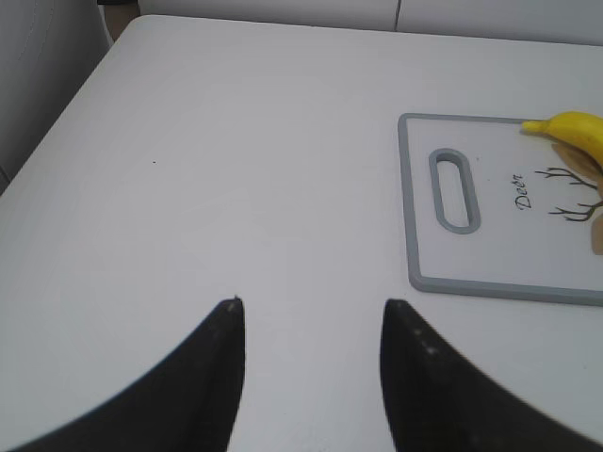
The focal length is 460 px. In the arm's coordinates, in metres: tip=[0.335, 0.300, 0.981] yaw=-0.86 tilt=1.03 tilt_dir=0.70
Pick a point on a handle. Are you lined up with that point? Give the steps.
Handle: pixel (445, 154)
Going straight down, the gripper lands: below the image
Offset right in the image ≈ 0.148 m
Offset up in the image ≈ 0.301 m
Image right, in the arm's axes = (cos(yaw), sin(yaw)) = (cos(-0.86), sin(-0.86)) = (0.652, -0.758)
Image up, in the arm's axes = (-sin(yaw), cos(yaw)) = (0.758, 0.652)
Move = offset right · image right + offset up · image up = 0.148 · (0.652, -0.758) + 0.301 · (0.758, 0.652) = (0.325, 0.084) m
Goal = tip + move = (0.335, 0.300) + (0.325, 0.084) = (0.660, 0.384) m
Length of the move = √(0.325² + 0.084²) = 0.336 m
Lined up (within 0.02 m)? 0.336 ≥ 0.02, so no
